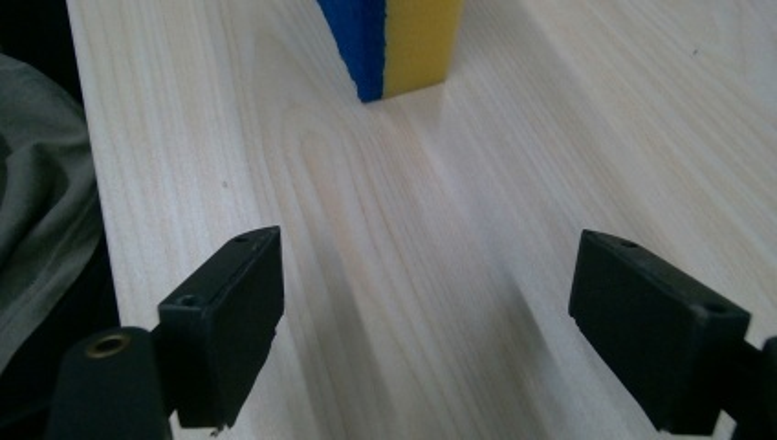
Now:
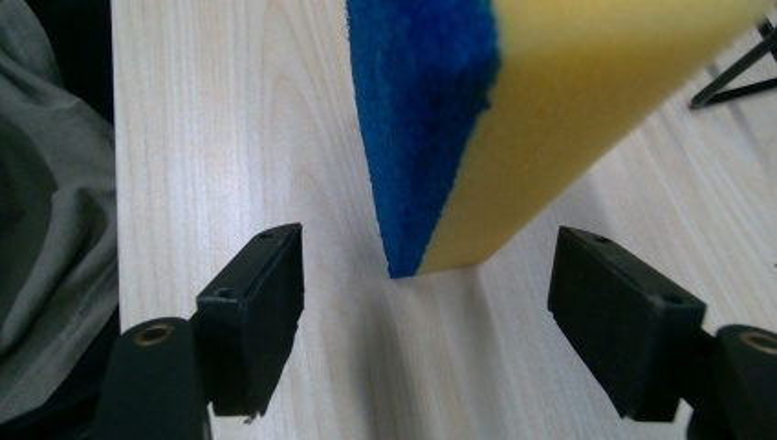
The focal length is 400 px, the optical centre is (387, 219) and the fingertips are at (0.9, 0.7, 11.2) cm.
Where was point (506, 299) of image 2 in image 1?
[479, 122]
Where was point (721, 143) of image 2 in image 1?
out of view
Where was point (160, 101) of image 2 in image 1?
out of view
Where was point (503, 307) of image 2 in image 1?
[478, 129]
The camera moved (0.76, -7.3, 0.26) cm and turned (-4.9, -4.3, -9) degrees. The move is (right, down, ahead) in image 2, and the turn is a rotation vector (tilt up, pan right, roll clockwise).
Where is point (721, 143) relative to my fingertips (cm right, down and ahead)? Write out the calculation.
Match in image 1: out of view, so can't triangulate
Estimated depth: about 15.1 cm
Right of the camera = (x - centre x) * depth / focal length = (721 - 387) * 15.1 / 400 = 12.6 cm
Down from the camera = (y - centre y) * depth / focal length = (143 - 219) * 15.1 / 400 = -2.9 cm
From the fingertips = (right, down, depth) - fingertips = (12.6, -2.9, 15.1) - (0.9, 0.7, 11.2) = (11.7, -3.6, 3.9) cm
If I closed now, would that point be between the fingertips? no
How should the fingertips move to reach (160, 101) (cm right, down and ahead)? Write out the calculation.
Match in image 1: out of view, so can't triangulate
Estimated depth: about 15.8 cm
Right of the camera = (x - centre x) * depth / focal length = (160 - 387) * 15.8 / 400 = -9.0 cm
Down from the camera = (y - centre y) * depth / focal length = (101 - 219) * 15.8 / 400 = -4.7 cm
From the fingertips = (right, down, depth) - fingertips = (-9.0, -4.7, 15.8) - (0.9, 0.7, 11.2) = (-9.9, -5.4, 4.6) cm
If I closed now, would that point be between the fingertips? no
